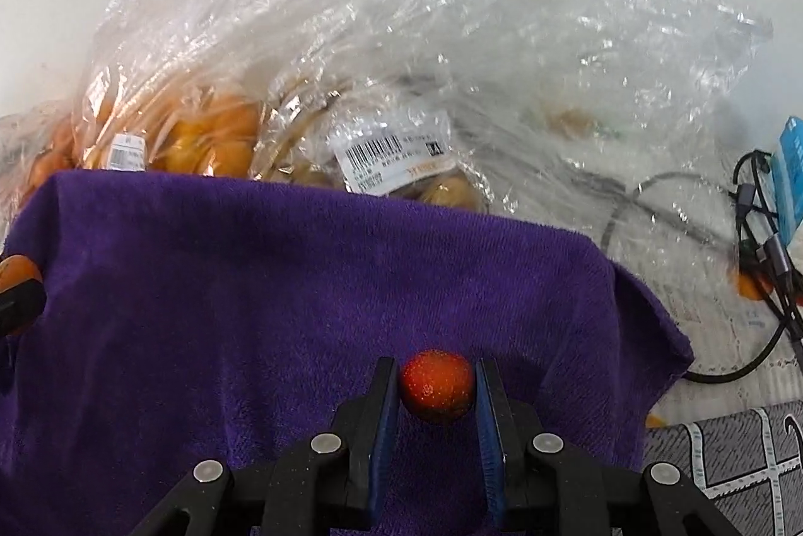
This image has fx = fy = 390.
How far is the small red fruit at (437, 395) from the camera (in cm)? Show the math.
True span ≈ 2.2 cm
Endpoints: (437, 350), (437, 423)
Apparent span = 423 - 350 = 73 px
Depth = focal length · true span / apparent span = 390 · 2.2 / 73 = 11.8 cm
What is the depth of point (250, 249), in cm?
15.5
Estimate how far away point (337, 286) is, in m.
0.15
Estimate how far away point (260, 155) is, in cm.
17.2
